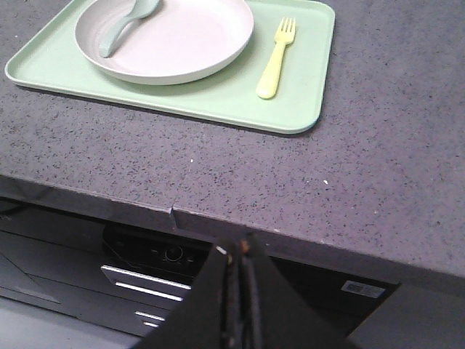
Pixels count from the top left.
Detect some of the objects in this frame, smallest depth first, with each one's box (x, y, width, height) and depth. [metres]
yellow fork: [256, 17, 40, 82], 0.412 m
light green tray: [5, 0, 330, 134], 0.451 m
pale pink plate: [75, 0, 179, 85], 0.473 m

